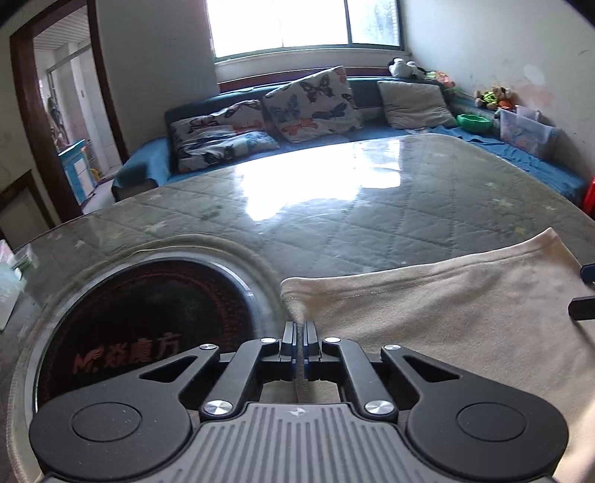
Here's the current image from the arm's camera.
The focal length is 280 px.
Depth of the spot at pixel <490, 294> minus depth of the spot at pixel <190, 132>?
Roughly -51 inches.

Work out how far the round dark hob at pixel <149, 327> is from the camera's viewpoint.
Roughly 8 inches.

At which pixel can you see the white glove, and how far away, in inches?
I can't tell, because I don't see any white glove.

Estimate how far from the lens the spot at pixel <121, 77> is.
Roughly 50 inches.

